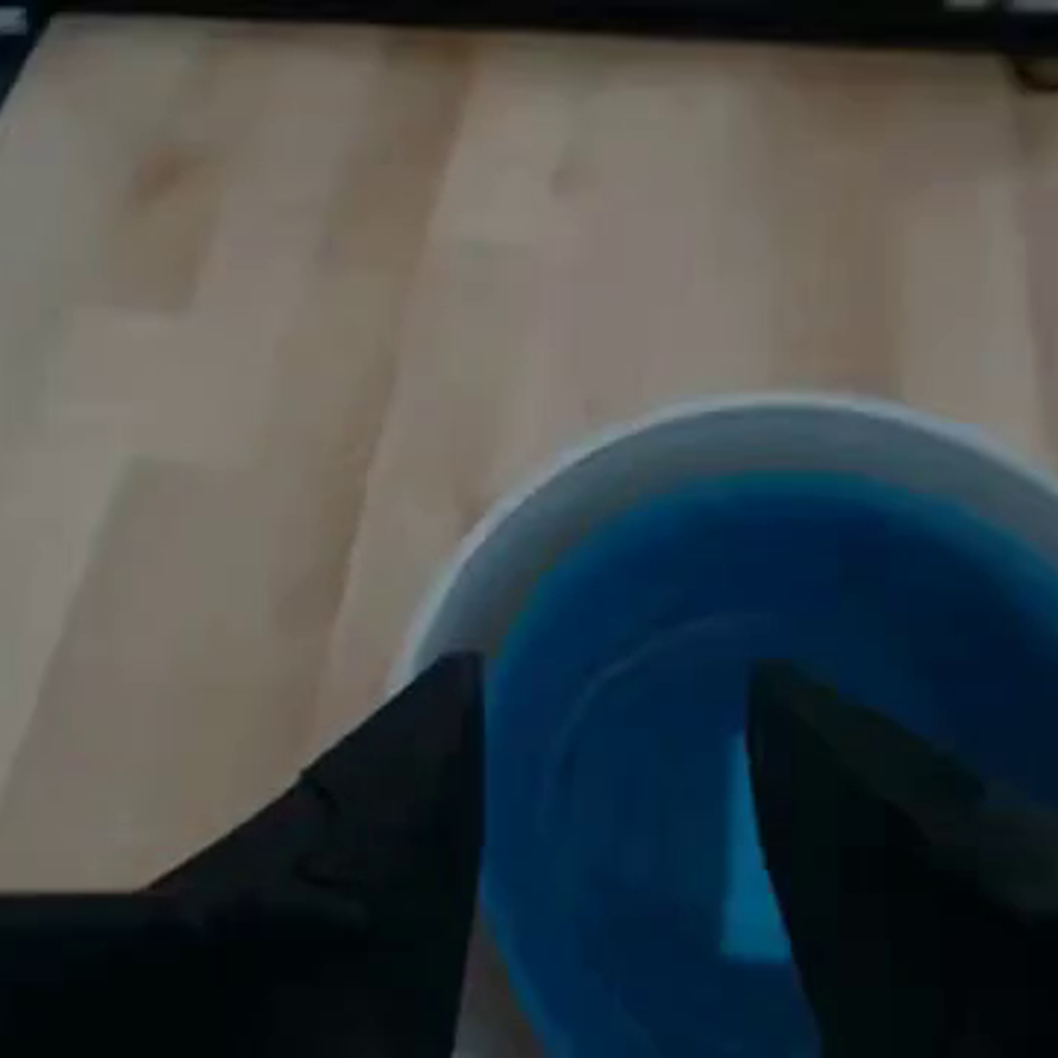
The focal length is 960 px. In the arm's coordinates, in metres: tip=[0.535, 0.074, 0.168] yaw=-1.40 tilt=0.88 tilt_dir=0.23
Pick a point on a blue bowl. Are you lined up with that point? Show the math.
Blue bowl: pixel (1041, 680)
Going straight down, the gripper lands at: (592, 906)
Gap right in the picture ≈ 0.085 m
Gap up in the picture ≈ 0.027 m
Picture right, in the arm's axes = (cos(yaw), sin(yaw)) = (cos(-1.40), sin(-1.40)) = (0.170, -0.985)
Picture up, in the arm's axes = (-sin(yaw), cos(yaw)) = (0.985, 0.170)
Move = gap right · picture right + gap up · picture up = 0.085 · (0.170, -0.985) + 0.027 · (0.985, 0.170) = (0.041, -0.079) m
Goal = tip + move = (0.535, 0.074) + (0.041, -0.079) = (0.576, -0.005) m
Length of the move = √(0.041² + (-0.079)²) = 0.089 m
Lined up (within 0.02 m)? 0.089 ≥ 0.02, so no
